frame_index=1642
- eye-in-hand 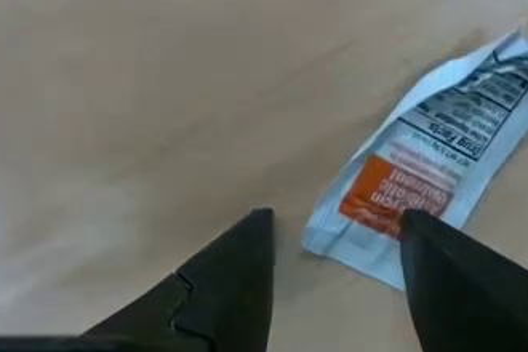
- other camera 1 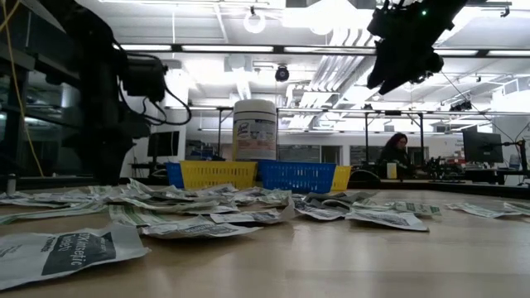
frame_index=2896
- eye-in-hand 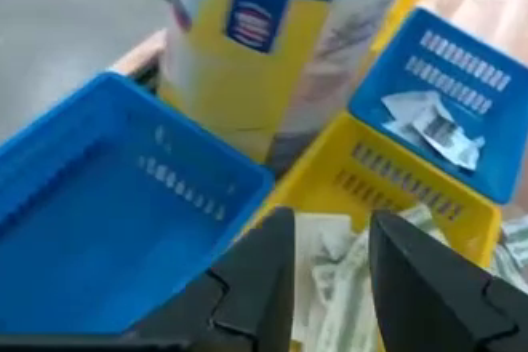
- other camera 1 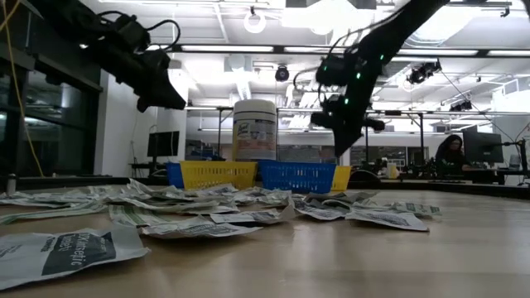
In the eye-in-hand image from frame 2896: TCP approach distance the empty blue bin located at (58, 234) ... 144 mm
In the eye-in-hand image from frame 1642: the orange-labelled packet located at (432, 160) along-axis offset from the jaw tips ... 7 mm
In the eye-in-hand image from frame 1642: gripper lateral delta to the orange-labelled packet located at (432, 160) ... right: 20 mm
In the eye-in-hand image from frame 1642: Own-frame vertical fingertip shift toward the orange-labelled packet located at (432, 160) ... up
